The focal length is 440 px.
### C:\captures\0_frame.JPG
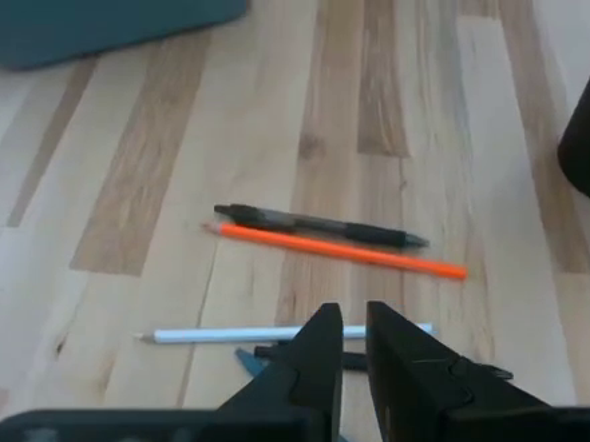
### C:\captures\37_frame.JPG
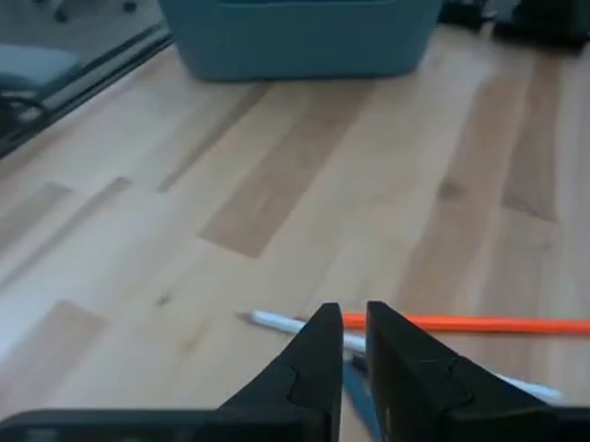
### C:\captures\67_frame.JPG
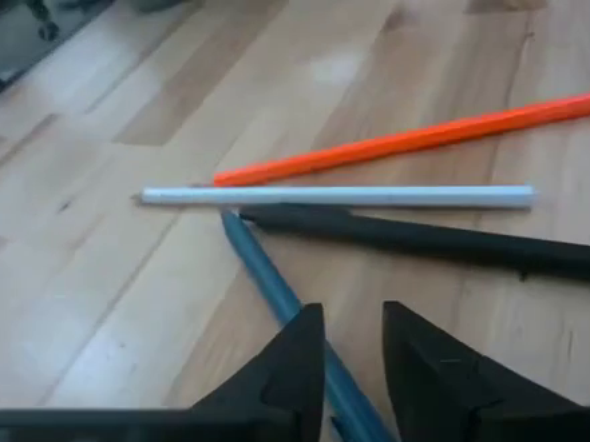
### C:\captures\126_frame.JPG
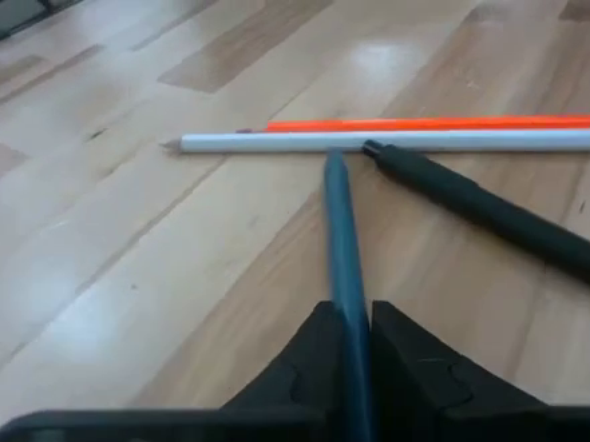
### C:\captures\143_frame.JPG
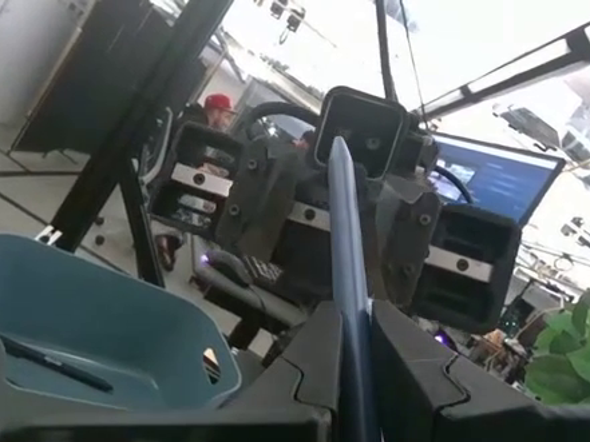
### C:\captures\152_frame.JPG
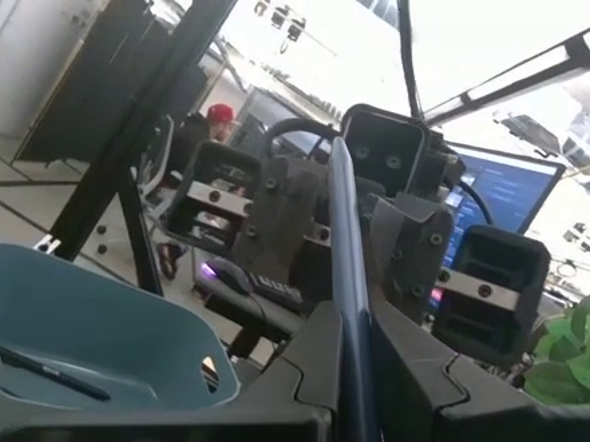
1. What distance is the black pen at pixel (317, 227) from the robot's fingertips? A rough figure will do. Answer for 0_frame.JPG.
The fingertips are 184 mm from the black pen at pixel (317, 227).
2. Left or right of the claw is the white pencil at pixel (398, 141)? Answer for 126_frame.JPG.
right
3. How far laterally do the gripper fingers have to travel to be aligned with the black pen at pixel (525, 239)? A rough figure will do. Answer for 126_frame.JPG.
Approximately 49 mm right.
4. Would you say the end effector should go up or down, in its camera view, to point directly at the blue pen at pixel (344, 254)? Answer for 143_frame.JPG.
Up in the wrist-cam view.
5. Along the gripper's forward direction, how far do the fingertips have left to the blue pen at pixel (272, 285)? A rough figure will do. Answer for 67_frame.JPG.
37 mm in the pointing direction.
